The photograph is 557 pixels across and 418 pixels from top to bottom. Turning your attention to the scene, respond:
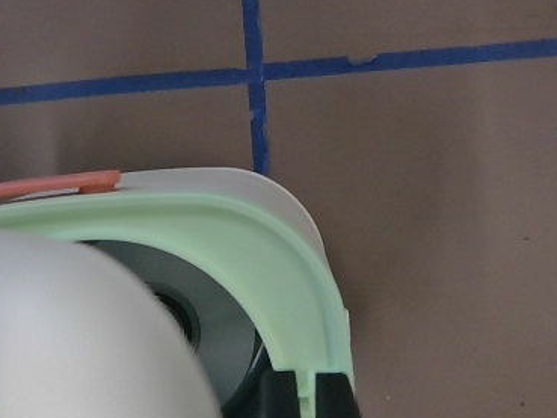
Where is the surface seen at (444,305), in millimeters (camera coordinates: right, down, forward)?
(99, 57, 425)

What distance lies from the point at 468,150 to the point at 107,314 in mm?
267

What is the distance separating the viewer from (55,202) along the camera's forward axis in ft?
0.860

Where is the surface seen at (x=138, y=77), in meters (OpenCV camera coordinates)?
(-0.083, -0.078, 0.408)

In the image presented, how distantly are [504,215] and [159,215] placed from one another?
0.772ft

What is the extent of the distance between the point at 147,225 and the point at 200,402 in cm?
7.8

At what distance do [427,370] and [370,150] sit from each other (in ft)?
0.454

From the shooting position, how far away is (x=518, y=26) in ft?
1.298

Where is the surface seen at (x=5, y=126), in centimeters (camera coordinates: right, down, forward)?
(-16.5, -5.0, 41.5)

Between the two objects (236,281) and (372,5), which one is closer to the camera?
(236,281)

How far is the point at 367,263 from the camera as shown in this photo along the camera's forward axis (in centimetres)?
42.2

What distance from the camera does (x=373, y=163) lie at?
1.351ft

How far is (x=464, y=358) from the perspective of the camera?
43.1cm

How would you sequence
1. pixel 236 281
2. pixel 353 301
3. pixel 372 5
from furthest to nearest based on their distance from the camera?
pixel 353 301
pixel 372 5
pixel 236 281

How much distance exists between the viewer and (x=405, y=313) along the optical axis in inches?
16.80

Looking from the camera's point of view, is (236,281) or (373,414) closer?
(236,281)

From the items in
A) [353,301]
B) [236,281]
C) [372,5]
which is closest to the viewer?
[236,281]

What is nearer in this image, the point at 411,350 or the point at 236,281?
the point at 236,281

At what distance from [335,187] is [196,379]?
0.220 m

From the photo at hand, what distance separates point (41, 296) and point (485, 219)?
0.285m

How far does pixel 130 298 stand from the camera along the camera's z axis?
0.701 ft

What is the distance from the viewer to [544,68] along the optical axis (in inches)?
15.72

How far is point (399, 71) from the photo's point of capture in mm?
402
